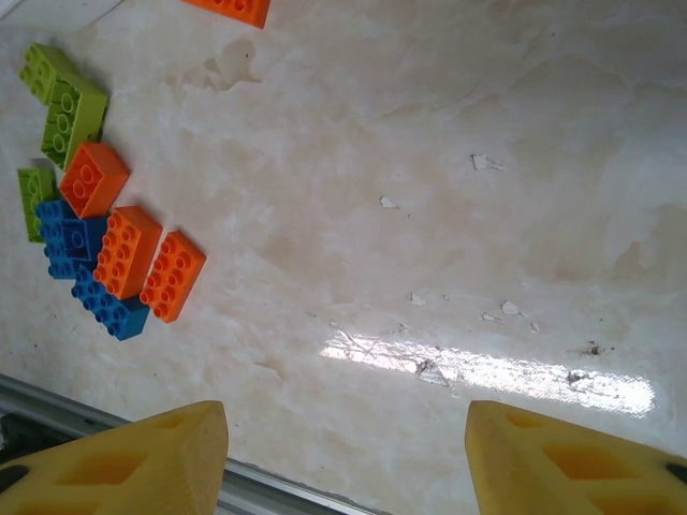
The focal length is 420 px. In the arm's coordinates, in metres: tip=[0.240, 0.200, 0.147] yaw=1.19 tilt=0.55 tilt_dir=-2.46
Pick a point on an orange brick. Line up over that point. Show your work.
Orange brick: at (97, 176)
Where the gripper would land: (474, 285)
Error right in the picture ≈ -0.263 m
Error up in the picture ≈ 0.056 m
Picture right, in the arm's axes = (cos(yaw), sin(yaw)) = (cos(1.19), sin(1.19)) = (0.372, 0.928)
Picture up, in the arm's axes = (-sin(yaw), cos(yaw)) = (-0.928, 0.372)
Move = error right × picture right + error up × picture up = -0.263 × (0.372, 0.928) + 0.056 × (-0.928, 0.372) = (-0.150, -0.223) m
Target = tip + move = (0.240, 0.200) + (-0.150, -0.223) = (0.090, -0.023) m
Distance to move = √((-0.150)² + (-0.223)²) = 0.269 m
Lined up already (within 0.02 m)? 0.269 ≥ 0.02, so no
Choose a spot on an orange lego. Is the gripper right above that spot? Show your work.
Orange lego: at (179, 262)
Where the gripper would land: (474, 285)
Error right in the picture ≈ -0.195 m
Error up in the picture ≈ -0.003 m
Picture right, in the arm's axes = (cos(yaw), sin(yaw)) = (cos(1.19), sin(1.19)) = (0.372, 0.928)
Picture up, in the arm's axes = (-sin(yaw), cos(yaw)) = (-0.928, 0.372)
Move = error right × picture right + error up × picture up = -0.195 × (0.372, 0.928) + (-0.003) × (-0.928, 0.372) = (-0.070, -0.182) m
Target = tip + move = (0.240, 0.200) + (-0.070, -0.182) = (0.170, 0.018) m
Distance to move = √((-0.070)² + (-0.182)²) = 0.195 m
Lined up (within 0.02 m)? 0.195 ≥ 0.02, so no
